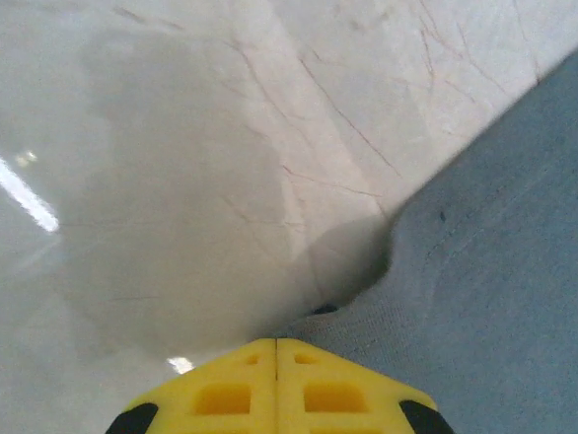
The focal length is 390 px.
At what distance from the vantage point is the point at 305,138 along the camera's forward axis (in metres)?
0.087

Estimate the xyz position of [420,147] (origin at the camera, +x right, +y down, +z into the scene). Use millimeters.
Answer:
(32, -17, 95)

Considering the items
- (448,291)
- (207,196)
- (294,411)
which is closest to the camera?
(294,411)

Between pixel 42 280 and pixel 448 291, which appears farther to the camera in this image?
pixel 448 291

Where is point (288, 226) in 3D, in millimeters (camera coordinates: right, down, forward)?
(0, 2, 92)

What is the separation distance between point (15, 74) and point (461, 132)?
9.8 cm

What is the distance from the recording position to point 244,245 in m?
0.090

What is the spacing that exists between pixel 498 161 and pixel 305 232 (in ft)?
0.177

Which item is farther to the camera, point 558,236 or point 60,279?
point 558,236

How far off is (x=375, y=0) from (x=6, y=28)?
0.236ft

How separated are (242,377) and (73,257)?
44mm

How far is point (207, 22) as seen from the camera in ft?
0.245

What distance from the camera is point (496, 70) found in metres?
0.095

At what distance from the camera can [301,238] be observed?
0.093 metres

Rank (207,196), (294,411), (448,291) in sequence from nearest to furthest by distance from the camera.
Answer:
(294,411)
(207,196)
(448,291)

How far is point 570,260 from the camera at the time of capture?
118 millimetres

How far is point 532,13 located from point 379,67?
0.041m

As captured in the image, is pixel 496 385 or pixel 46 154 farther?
pixel 496 385

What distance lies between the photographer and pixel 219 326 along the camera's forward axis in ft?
0.309

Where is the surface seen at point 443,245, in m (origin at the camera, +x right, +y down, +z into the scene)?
(0.041, 0.007, 0.104)

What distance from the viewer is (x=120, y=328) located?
3.45 inches

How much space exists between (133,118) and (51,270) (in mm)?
37

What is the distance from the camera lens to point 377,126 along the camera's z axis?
91 mm
